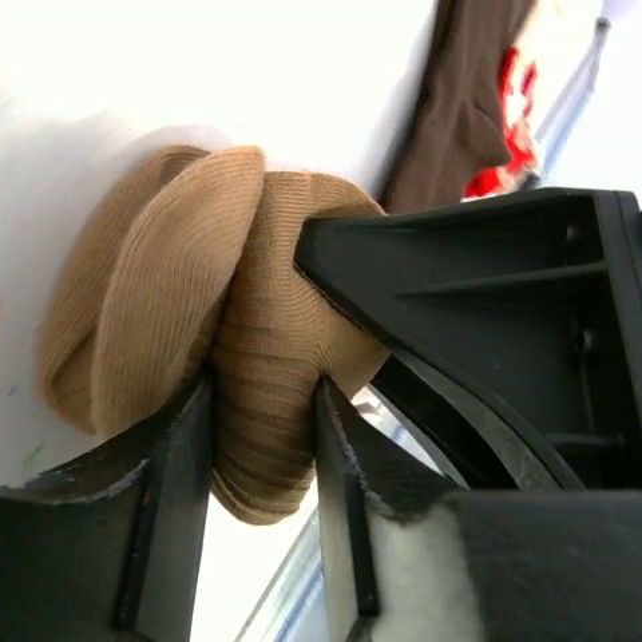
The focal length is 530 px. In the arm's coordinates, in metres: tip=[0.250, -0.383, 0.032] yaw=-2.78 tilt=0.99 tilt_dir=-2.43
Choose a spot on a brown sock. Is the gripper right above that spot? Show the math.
Brown sock: pixel (281, 335)
Where the gripper would land: (210, 359)
Offset right in the image ~ -0.004 m
Offset up in the image ~ 0.023 m
Image right, in the arm's axes = (cos(yaw), sin(yaw)) = (cos(-2.78), sin(-2.78)) = (-0.935, -0.354)
Image up, in the arm's axes = (-sin(yaw), cos(yaw)) = (0.354, -0.935)
Move = offset right * image right + offset up * image up = -0.004 * (-0.935, -0.354) + 0.023 * (0.354, -0.935) = (0.012, -0.020) m
New position = tip + move = (0.250, -0.383) + (0.012, -0.020) = (0.262, -0.403) m
Length of the move = sqrt(0.012**2 + (-0.020)**2) = 0.023 m
Lined up (within 0.02 m)? 0.023 >= 0.02, so no
